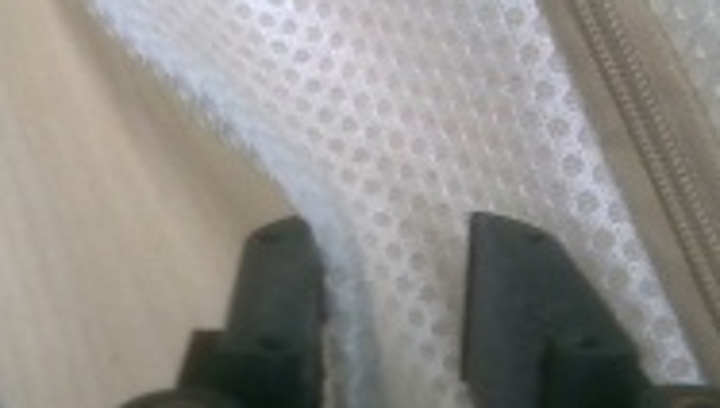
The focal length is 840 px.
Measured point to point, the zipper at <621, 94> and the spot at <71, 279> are 7.0 cm apart.
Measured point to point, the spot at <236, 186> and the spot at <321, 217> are 1.2 cm apart.
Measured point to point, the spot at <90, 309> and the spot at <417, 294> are 4.1 cm apart.
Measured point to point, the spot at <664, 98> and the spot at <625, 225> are 1.5 cm apart.
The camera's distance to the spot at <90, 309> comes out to 10.2 cm.
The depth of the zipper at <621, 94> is 9.6 cm.
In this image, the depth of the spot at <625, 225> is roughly 9.6 cm.
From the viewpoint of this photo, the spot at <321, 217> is 10.1 cm away.
